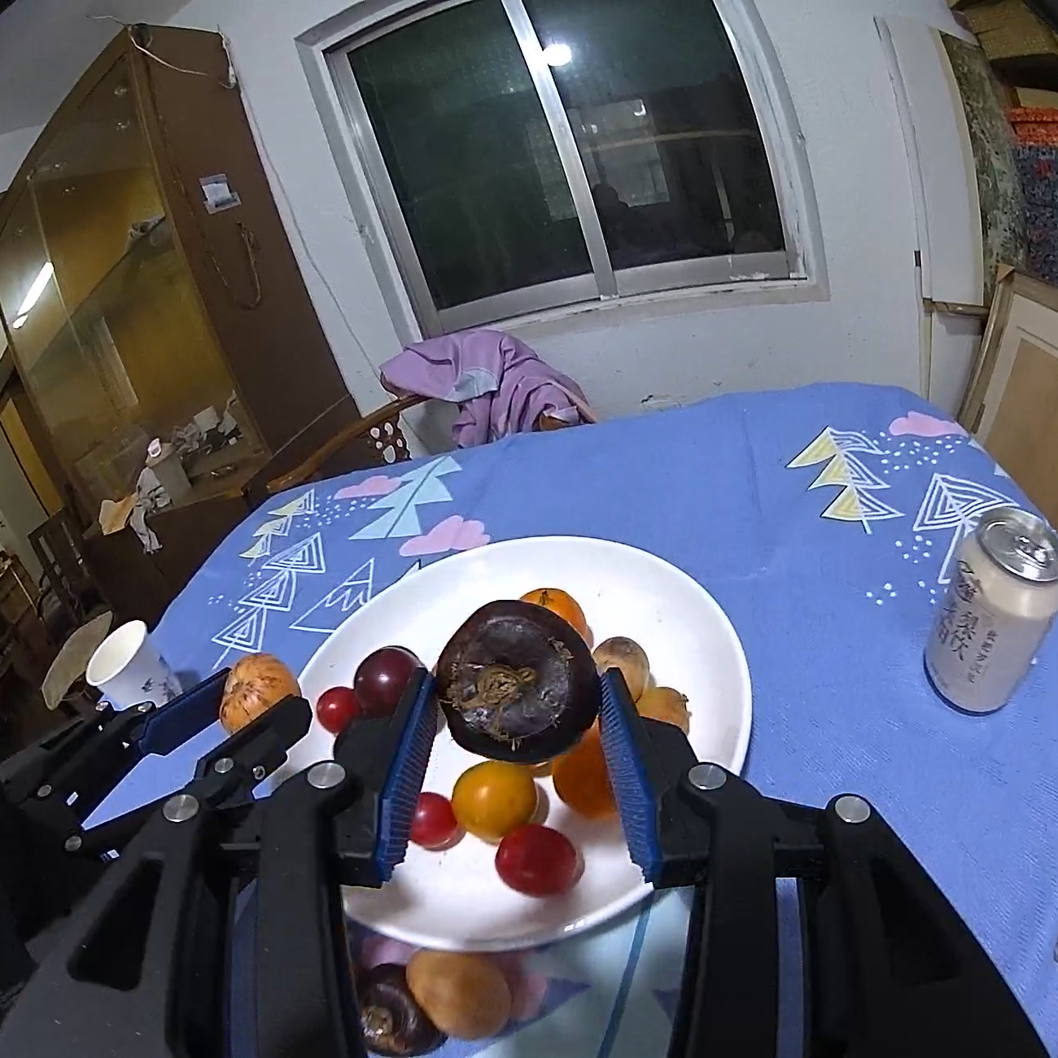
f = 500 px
Prompt: What's nearer the camera in this picture, the dark fruit at (518, 674) or the white plate?
Response: The dark fruit.

Prompt: In the real world, how wide is the dark fruit at (518, 674)?
Response: About 3.7 cm.

